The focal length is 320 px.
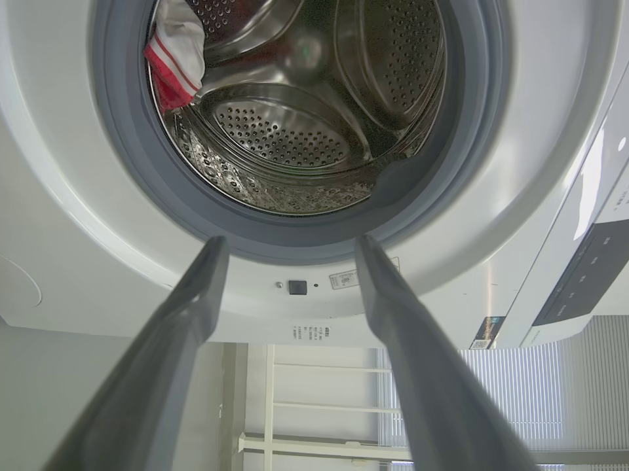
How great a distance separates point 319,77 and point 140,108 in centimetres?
39.3

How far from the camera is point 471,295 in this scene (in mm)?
370

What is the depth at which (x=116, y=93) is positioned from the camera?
26.2 centimetres

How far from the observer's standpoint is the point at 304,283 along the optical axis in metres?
0.391

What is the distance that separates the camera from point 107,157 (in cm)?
29.8

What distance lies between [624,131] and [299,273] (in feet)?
1.068

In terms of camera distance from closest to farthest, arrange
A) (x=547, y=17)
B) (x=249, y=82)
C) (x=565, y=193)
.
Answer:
(x=547, y=17) → (x=565, y=193) → (x=249, y=82)

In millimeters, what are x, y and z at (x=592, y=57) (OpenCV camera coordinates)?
(204, -130, 230)

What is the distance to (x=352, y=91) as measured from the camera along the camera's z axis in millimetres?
616

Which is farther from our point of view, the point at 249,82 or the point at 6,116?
the point at 249,82

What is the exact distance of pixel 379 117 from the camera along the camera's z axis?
2.102 feet

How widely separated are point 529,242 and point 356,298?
191 millimetres

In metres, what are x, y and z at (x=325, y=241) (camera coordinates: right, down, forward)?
(0.011, 0.006, 0.361)

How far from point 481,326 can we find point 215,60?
62.3cm

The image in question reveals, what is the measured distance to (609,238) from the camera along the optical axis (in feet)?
1.099

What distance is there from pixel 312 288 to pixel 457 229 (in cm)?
17.6

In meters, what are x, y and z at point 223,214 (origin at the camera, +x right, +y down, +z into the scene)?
(-0.107, -0.025, 0.369)

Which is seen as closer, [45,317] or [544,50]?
[544,50]

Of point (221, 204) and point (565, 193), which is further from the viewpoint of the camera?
point (221, 204)

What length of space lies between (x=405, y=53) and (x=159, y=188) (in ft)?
1.607

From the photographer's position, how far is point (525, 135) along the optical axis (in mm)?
277

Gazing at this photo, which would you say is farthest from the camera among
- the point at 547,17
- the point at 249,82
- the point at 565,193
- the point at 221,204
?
the point at 249,82

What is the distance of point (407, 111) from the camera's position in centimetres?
62.1
